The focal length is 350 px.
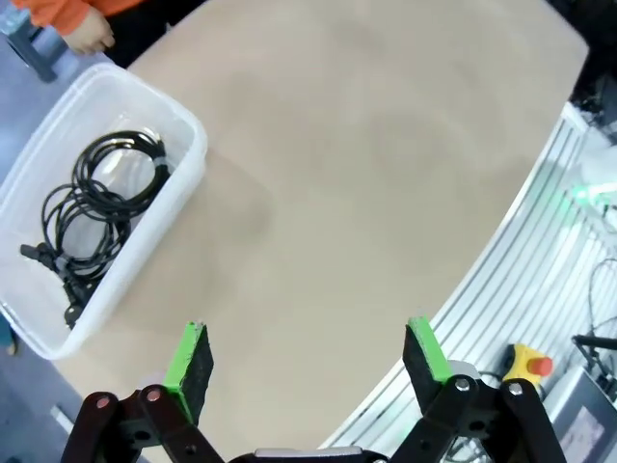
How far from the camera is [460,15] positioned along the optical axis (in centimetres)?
51.4

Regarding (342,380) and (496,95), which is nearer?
(342,380)

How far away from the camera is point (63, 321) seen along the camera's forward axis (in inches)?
15.12

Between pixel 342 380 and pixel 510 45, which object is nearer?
pixel 342 380

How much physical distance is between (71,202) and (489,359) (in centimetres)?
77.2

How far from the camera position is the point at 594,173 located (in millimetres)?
607

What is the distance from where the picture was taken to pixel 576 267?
62.9 cm

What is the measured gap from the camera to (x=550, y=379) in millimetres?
600

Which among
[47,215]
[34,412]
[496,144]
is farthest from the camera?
[34,412]

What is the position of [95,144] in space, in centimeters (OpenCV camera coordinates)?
(-27.5, -12.2, 38.6)

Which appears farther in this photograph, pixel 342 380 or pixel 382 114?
pixel 382 114

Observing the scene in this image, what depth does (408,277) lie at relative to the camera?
455 millimetres

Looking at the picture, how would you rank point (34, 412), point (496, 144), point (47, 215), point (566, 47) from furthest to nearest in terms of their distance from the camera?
point (34, 412), point (566, 47), point (496, 144), point (47, 215)

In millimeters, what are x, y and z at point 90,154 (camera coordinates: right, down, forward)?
(-282, -108, 385)

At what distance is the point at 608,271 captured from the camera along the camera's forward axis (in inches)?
25.02

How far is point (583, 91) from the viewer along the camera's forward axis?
1399mm

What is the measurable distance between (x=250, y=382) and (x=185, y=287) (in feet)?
0.492

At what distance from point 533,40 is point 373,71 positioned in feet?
1.292

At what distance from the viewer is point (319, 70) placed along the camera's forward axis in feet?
1.575

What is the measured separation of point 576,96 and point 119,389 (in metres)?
2.317

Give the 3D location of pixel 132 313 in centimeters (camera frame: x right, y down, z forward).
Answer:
(-23.7, 10.3, 42.7)

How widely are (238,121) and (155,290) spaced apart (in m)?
0.258

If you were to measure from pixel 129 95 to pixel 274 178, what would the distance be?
22.4 centimetres
